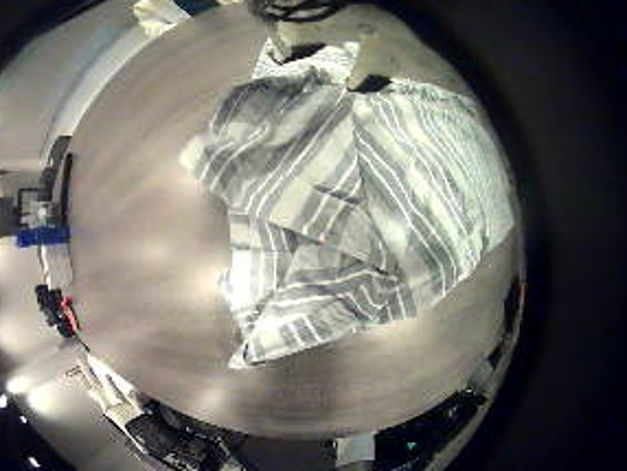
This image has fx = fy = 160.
The actual distance between the point at (318, 327) and the point at (323, 187) is close to 11.5 centimeters.
As far as I can tell, the point at (123, 237) is 15.6 centimeters from the camera.
The depth of the point at (218, 404) is 16.8 centimeters.
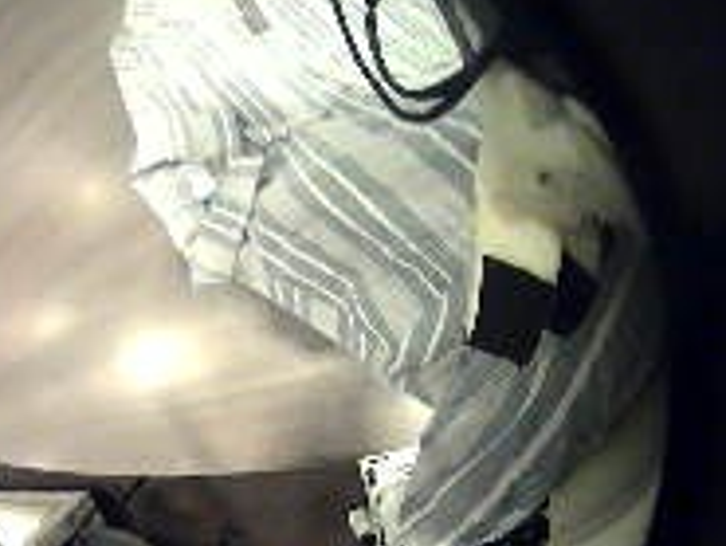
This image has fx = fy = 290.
The actual distance between the point at (343, 437) and the point at (217, 496) is close to 121.0 centimeters.
As far as I can tell, the point at (143, 492) is 91.0 centimeters from the camera.
The depth of the point at (343, 437) is 29.2 centimeters.
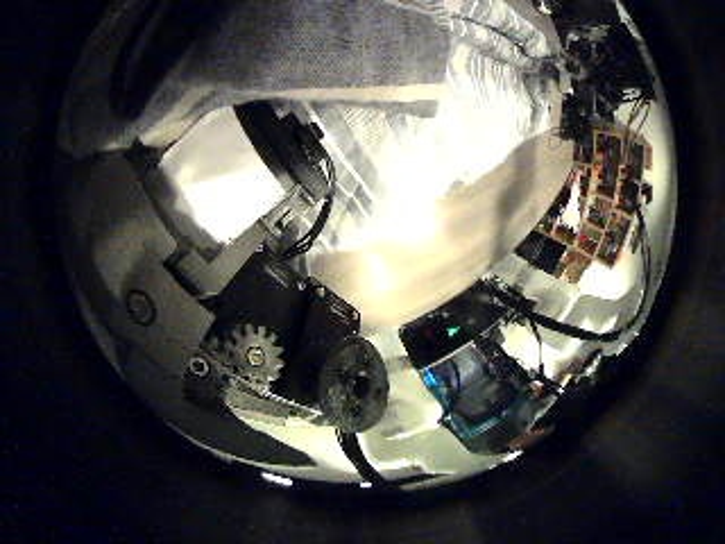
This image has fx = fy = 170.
The actual distance between the point at (513, 107) and the point at (474, 268) is close to 33.6 centimeters.
As far as I can tell, the point at (354, 273) is 22.2 centimeters from the camera.
The depth of the point at (474, 268) is 31.0 centimeters.
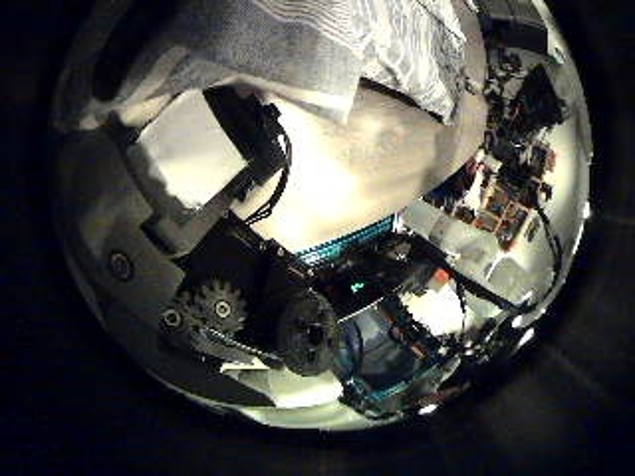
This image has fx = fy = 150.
The actual distance between the point at (320, 185) and the point at (391, 183) is close to 13.1 centimeters.
As far as I can tell, the point at (320, 185) is 17.8 centimeters from the camera.
The depth of the point at (312, 264) is 35.1 centimeters.
